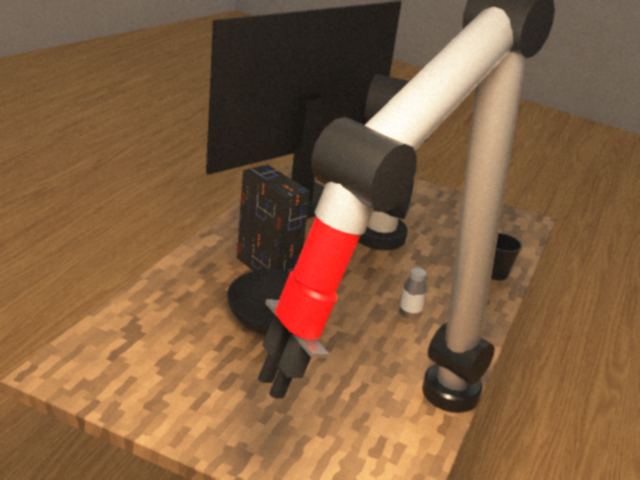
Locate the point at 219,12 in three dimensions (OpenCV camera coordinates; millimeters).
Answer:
(-774, -1752, 6051)

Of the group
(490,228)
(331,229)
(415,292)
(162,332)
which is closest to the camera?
(331,229)

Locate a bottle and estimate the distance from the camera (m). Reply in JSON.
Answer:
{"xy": [413, 294], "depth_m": 1.541}

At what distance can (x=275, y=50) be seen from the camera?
1.69 metres

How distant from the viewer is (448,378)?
1334 mm

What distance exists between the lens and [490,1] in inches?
37.64

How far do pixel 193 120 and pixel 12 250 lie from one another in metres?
1.50

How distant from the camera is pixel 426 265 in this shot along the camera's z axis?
1.76 m

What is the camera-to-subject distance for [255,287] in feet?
5.10

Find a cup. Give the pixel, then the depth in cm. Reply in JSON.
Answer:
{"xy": [505, 256], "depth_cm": 169.5}

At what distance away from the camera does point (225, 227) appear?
1803 millimetres

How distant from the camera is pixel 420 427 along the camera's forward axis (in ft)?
4.27

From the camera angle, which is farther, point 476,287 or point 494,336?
point 494,336

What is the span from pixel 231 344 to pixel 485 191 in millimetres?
576

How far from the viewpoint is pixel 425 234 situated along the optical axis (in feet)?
6.18

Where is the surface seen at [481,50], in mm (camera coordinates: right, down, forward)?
(187, -220, 911)

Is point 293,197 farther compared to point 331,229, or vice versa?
point 293,197

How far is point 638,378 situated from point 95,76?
3346 mm
